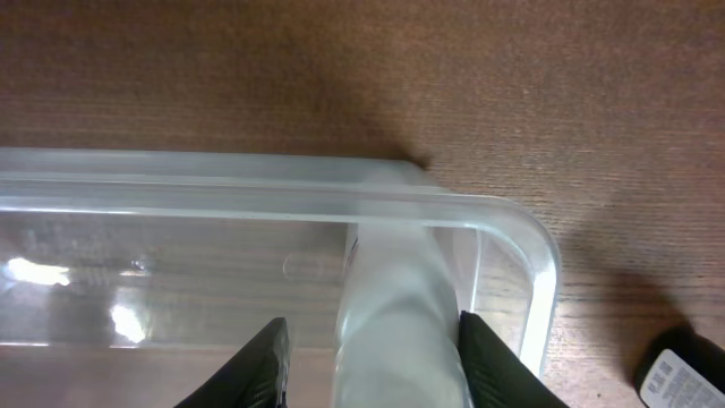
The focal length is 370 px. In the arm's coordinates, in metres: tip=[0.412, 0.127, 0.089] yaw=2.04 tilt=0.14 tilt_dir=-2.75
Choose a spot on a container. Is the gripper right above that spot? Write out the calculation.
Container: at (170, 247)
Where the gripper would land: (358, 218)
Error right in the image ≈ -0.099 m
Error up in the image ≈ -0.017 m
Image right, in the arm's axes = (cos(yaw), sin(yaw)) = (cos(2.04), sin(2.04)) = (-0.452, 0.892)
Image up, in the arm's axes = (-sin(yaw), cos(yaw)) = (-0.892, -0.452)
Move = error right × image right + error up × image up = -0.099 × (-0.452, 0.892) + (-0.017) × (-0.892, -0.452) = (0.060, -0.081) m
Goal = tip + move = (0.412, 0.127) + (0.060, -0.081) = (0.472, 0.046) m
Distance to move = √(0.060² + (-0.081)²) = 0.101 m
Lined up (within 0.02 m)? 0.101 ≥ 0.02, so no
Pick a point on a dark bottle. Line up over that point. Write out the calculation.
Dark bottle: at (681, 372)
Where the gripper would land: (358, 218)
Error right in the image ≈ 0.169 m
Error up in the image ≈ -0.078 m
Image right, in the arm's axes = (cos(yaw), sin(yaw)) = (cos(2.04), sin(2.04)) = (-0.452, 0.892)
Image up, in the arm's axes = (-sin(yaw), cos(yaw)) = (-0.892, -0.452)
Move = error right × image right + error up × image up = 0.169 × (-0.452, 0.892) + (-0.078) × (-0.892, -0.452) = (-0.007, 0.186) m
Goal = tip + move = (0.412, 0.127) + (-0.007, 0.186) = (0.405, 0.313) m
Distance to move = √((-0.007)² + 0.186²) = 0.186 m
Lined up already (within 0.02 m)? 0.186 ≥ 0.02, so no
